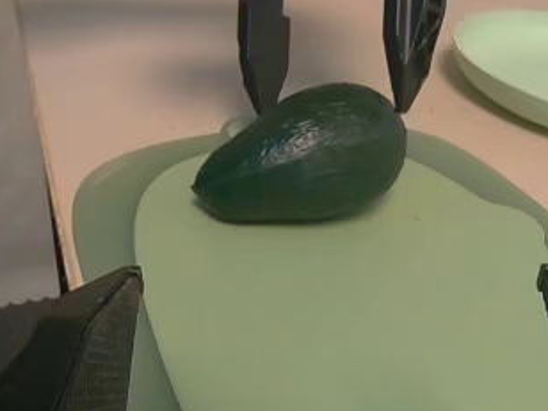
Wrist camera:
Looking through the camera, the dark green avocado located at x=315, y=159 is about 11.6in away.
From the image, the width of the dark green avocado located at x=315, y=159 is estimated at 2.1in.
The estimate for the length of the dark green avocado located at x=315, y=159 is 3.4in.
